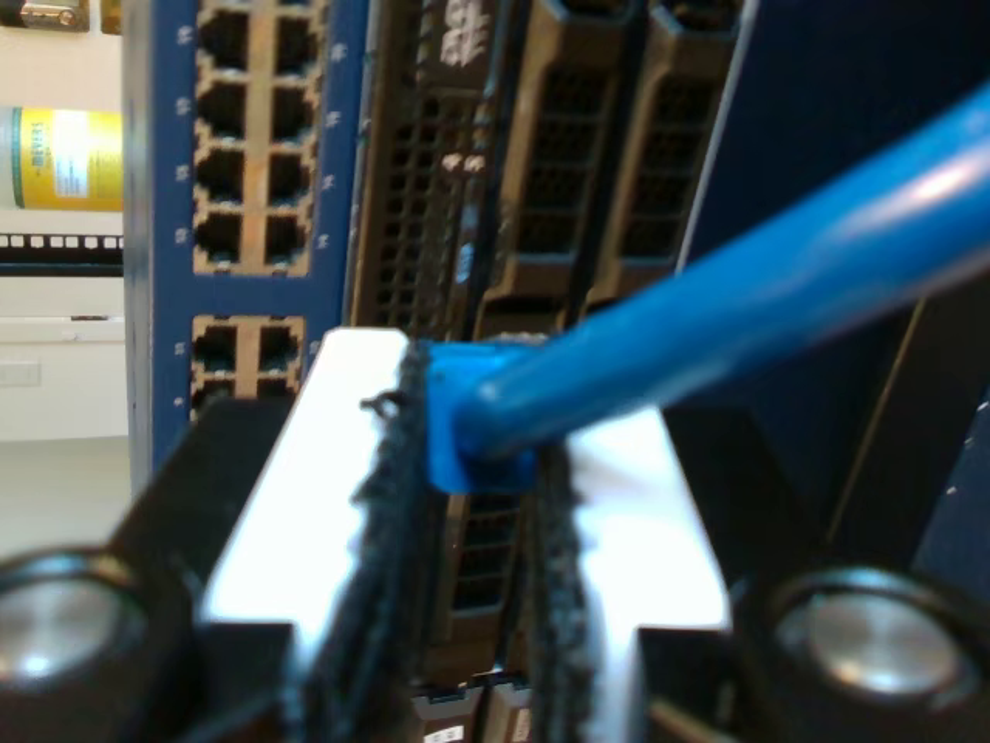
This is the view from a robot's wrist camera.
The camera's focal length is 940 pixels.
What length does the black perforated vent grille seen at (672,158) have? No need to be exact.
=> 0.04 meters.
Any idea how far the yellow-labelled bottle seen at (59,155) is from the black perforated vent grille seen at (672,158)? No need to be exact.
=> 0.51 meters.
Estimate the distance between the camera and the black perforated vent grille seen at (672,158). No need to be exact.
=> 0.22 meters.
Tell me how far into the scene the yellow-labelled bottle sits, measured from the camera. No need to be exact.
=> 0.60 meters.
